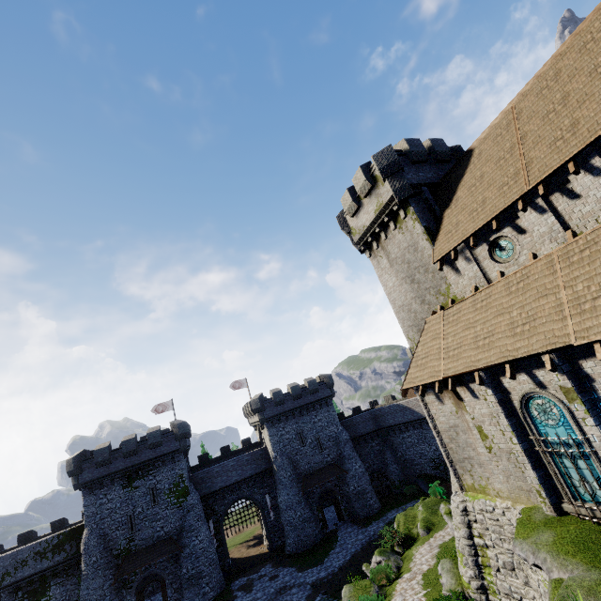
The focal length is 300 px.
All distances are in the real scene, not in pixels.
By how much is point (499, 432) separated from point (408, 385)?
4.84 meters

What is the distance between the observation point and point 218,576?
31.2 m

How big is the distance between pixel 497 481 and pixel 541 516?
2.29m

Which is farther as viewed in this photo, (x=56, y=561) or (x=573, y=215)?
(x=56, y=561)

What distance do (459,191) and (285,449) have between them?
34.1 meters

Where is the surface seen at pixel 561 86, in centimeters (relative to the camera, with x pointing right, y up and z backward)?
(1089, 893, -1255)

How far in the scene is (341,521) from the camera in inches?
1455

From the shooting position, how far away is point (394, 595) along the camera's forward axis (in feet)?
58.0

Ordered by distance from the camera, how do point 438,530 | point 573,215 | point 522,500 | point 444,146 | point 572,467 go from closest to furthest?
point 572,467 → point 573,215 → point 522,500 → point 444,146 → point 438,530

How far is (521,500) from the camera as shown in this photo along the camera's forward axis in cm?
1264

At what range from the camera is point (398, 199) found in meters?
19.1

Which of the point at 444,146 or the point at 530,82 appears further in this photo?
the point at 444,146

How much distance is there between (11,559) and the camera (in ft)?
96.5

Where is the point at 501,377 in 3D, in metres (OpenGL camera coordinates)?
(8.30, -3.15, -12.38)

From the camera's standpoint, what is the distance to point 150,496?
32.2m

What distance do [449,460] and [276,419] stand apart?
86.8 feet

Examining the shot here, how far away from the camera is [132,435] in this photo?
111ft

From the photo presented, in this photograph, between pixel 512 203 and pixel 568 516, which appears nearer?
pixel 568 516

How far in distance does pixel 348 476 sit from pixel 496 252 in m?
33.8

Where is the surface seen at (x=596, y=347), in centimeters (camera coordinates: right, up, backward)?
(877, -140, -889)

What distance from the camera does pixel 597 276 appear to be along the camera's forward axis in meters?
9.43

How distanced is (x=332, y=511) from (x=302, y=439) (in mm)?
11963

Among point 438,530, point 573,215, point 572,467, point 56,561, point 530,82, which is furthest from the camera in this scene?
point 56,561
